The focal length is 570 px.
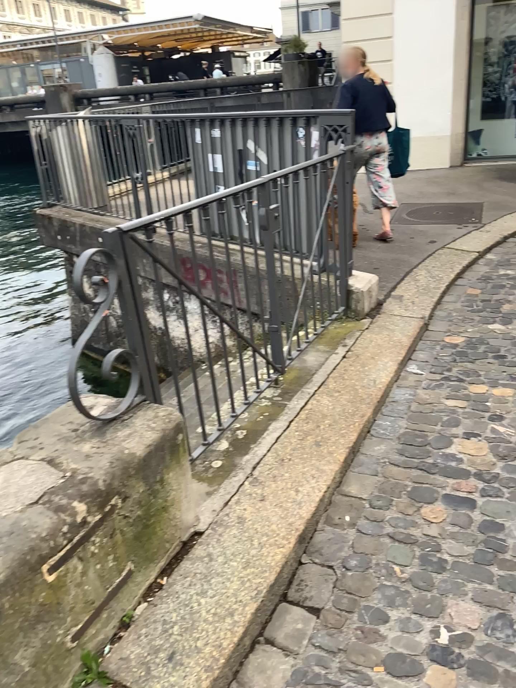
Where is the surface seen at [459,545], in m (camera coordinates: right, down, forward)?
(0.68, 0.70, 1.91)

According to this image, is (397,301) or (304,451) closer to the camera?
(304,451)

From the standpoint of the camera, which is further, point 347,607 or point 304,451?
point 304,451

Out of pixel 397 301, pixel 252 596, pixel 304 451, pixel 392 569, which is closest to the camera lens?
pixel 252 596

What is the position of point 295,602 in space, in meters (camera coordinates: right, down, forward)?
(0.12, 0.82, 1.77)

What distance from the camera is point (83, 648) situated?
1493 millimetres

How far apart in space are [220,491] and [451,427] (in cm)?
108

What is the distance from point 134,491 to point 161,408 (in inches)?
13.3

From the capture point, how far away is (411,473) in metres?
2.28

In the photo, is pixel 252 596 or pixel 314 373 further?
pixel 314 373

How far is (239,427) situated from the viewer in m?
2.59

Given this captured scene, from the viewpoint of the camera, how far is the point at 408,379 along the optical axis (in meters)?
2.96

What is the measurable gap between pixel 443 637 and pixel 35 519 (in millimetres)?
1162

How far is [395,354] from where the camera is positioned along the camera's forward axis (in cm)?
314

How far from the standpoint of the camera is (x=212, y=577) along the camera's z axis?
1.80 m

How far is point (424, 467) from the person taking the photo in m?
2.30

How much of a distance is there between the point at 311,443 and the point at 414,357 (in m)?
1.03

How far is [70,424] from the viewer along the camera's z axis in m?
1.82

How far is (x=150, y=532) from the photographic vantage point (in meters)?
1.77

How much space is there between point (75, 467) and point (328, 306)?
249 centimetres

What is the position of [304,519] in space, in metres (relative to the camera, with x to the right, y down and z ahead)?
(0.17, 0.64, 2.02)

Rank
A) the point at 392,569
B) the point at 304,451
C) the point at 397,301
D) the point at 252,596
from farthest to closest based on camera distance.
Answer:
1. the point at 397,301
2. the point at 304,451
3. the point at 392,569
4. the point at 252,596

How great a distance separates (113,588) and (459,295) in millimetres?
3083
